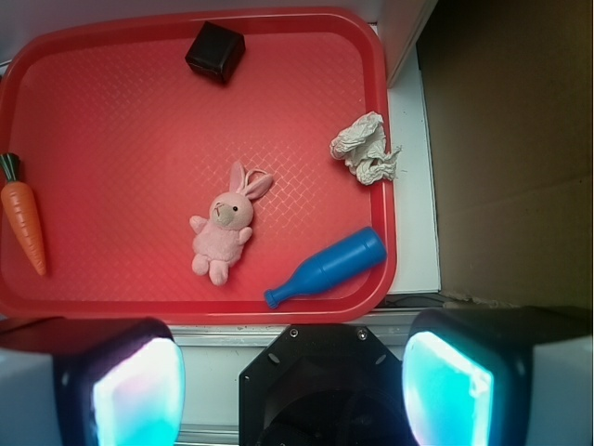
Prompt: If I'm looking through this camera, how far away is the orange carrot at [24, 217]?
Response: 27.0 cm

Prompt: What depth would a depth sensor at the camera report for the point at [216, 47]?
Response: 27.0 cm

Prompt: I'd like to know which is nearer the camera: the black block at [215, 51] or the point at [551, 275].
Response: the point at [551, 275]

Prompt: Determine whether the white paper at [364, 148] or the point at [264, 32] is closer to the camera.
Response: the white paper at [364, 148]

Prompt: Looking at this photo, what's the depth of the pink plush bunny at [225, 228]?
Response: 24.4 cm

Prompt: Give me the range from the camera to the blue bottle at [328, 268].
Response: 24.0 cm

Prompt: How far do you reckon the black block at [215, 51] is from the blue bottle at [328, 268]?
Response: 21.5 cm

